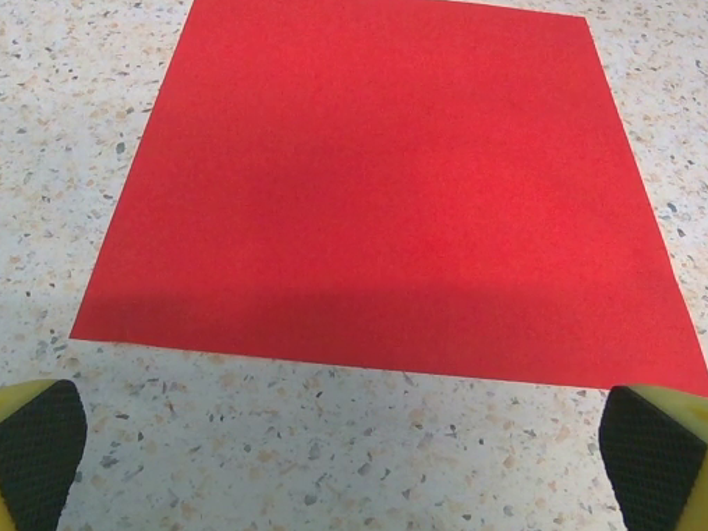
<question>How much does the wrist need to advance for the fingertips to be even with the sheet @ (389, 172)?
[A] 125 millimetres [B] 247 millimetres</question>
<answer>A</answer>
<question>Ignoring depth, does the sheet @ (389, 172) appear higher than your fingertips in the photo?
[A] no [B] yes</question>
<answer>B</answer>
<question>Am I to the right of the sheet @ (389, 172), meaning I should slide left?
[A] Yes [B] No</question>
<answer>B</answer>
